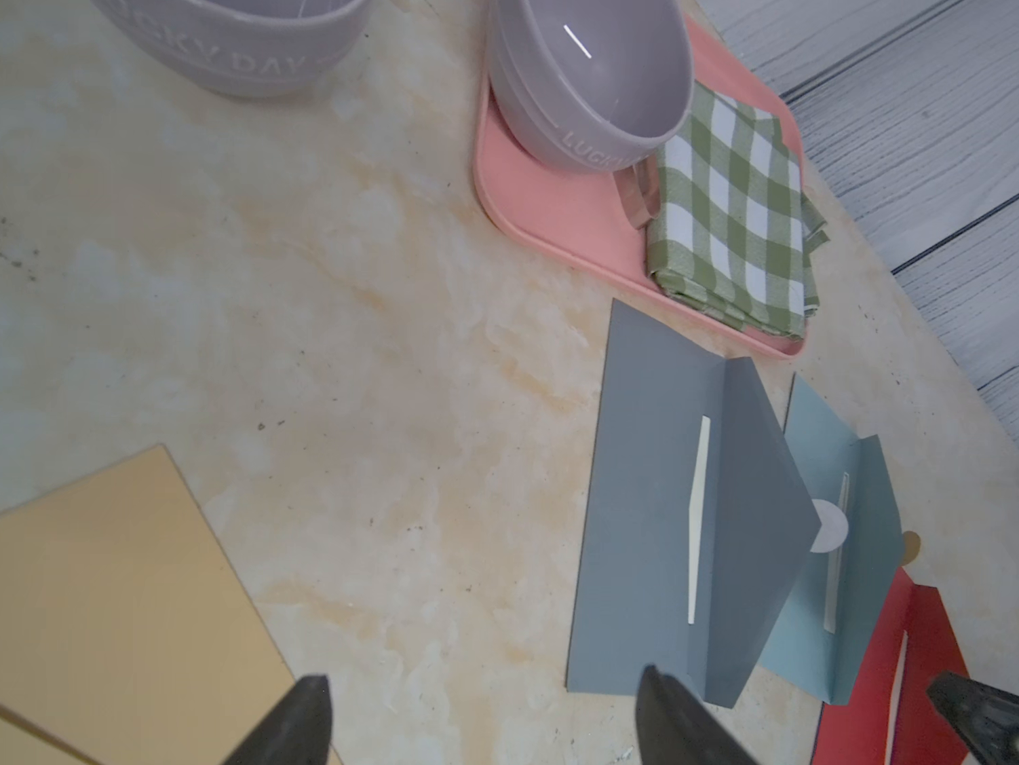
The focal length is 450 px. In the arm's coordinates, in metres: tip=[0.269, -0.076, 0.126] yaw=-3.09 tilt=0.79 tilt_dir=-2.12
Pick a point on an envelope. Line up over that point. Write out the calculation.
Envelope: pixel (45, 665)
Where the gripper would land: (340, 598)
Offset right in the picture ≈ -0.095 m
Offset up in the picture ≈ -0.012 m
Picture right, in the arm's axes = (cos(yaw), sin(yaw)) = (cos(-3.09), sin(-3.09)) = (-0.999, -0.052)
Picture up, in the arm's axes = (-sin(yaw), cos(yaw)) = (0.052, -0.999)
Move = offset right · picture right + offset up · picture up = -0.095 · (-0.999, -0.052) + (-0.012) · (0.052, -0.999) = (0.094, 0.017) m
Target = tip + move = (0.269, -0.076) + (0.094, 0.017) = (0.363, -0.059) m
Length of the move = √(0.094² + 0.017²) = 0.096 m
Lined up before the move (within 0.02 m)? 0.096 ≥ 0.02, so no
